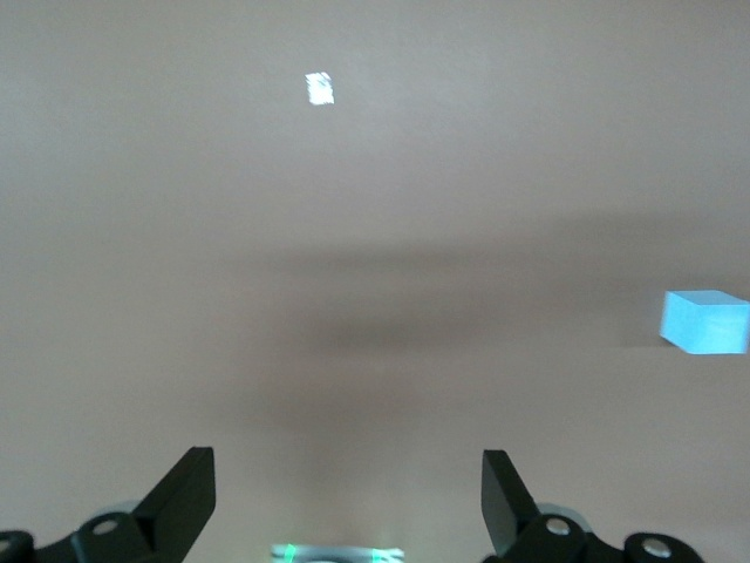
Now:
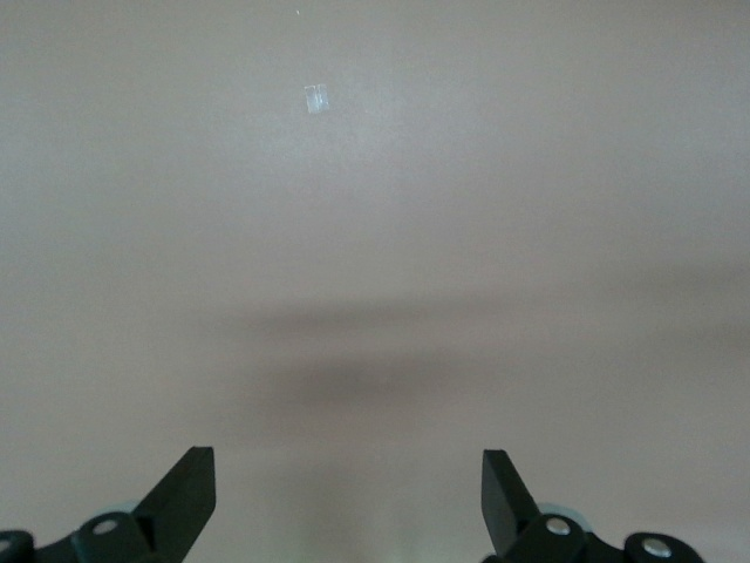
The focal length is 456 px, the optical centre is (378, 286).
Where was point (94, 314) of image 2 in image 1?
[104, 295]
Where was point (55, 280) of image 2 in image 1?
[67, 261]
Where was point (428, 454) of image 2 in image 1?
[421, 441]
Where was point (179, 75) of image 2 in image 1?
[180, 61]
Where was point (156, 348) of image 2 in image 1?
[162, 329]
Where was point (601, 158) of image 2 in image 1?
[615, 157]
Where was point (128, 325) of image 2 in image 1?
[136, 306]
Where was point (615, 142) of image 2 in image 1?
[632, 140]
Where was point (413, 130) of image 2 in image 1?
[417, 123]
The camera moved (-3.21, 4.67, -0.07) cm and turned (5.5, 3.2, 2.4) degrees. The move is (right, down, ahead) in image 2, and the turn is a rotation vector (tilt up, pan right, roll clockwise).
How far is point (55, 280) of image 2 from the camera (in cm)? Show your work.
In image 1: (67, 261)
Lens distortion: small
With the camera's turn undone = (67, 261) rotated by (-5.5, -3.2, -2.4) degrees = (28, 319)
Parallax in y = 319 - 280 = 39 px
Pixels from centre = 319 - 286 = 33 px
Depth = (focal length * move down - pixels from centre * move ahead) / parallax = (456 * 4.67 - 33 * (-0.07)) / 39 = (2129.52 - (-2.31)) / 39 = 2131.83 / 39 = 54.7 cm
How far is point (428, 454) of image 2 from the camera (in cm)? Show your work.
In image 1: (421, 441)
Lens distortion: small
With the camera's turn undone = (421, 441) rotated by (-5.5, -3.2, -2.4) degrees = (404, 489)
Parallax in y = 489 - 454 = 35 px
Pixels from centre = 489 - 286 = 203 px
Depth = (focal length * move down - pixels from centre * move ahead) / parallax = (456 * 4.67 - 203 * (-0.07)) / 35 = (2129.52 - (-14.21)) / 35 = 2143.73 / 35 = 61.2 cm
